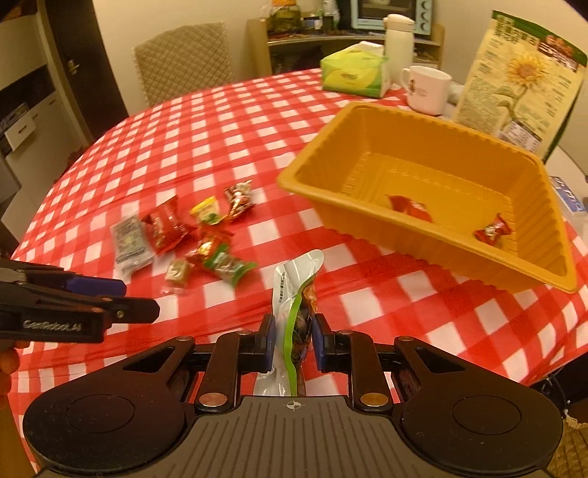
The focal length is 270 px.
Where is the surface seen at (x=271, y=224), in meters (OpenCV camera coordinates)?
(-0.024, -0.032, 0.290)

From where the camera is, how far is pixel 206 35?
2.955 feet

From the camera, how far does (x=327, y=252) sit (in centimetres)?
25.9

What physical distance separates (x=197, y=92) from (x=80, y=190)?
0.413 meters

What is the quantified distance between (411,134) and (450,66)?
123.1 centimetres

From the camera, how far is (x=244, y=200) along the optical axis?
0.294 metres

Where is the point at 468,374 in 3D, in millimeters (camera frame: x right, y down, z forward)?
(49, 33, 60)

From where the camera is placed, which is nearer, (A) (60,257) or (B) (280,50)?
(A) (60,257)

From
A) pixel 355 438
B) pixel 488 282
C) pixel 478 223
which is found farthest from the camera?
pixel 478 223

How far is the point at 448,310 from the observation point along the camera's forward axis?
0.685ft

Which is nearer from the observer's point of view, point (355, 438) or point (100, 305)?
point (355, 438)

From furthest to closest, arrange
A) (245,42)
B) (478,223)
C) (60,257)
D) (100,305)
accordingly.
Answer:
(245,42) > (60,257) > (478,223) > (100,305)

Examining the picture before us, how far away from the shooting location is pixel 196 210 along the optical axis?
0.300 metres

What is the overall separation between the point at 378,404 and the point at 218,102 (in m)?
0.658

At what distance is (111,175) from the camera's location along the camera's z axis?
412 millimetres

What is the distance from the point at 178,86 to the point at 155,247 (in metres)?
1.151

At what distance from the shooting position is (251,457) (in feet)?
0.130

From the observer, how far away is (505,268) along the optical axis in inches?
6.91

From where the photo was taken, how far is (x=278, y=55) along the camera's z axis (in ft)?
3.934

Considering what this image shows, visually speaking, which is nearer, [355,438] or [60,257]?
[355,438]

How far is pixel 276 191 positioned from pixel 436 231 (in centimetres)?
19.6

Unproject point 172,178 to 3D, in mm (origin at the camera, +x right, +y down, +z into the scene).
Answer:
(-178, -112, 367)

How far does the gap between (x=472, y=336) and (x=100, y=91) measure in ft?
11.532
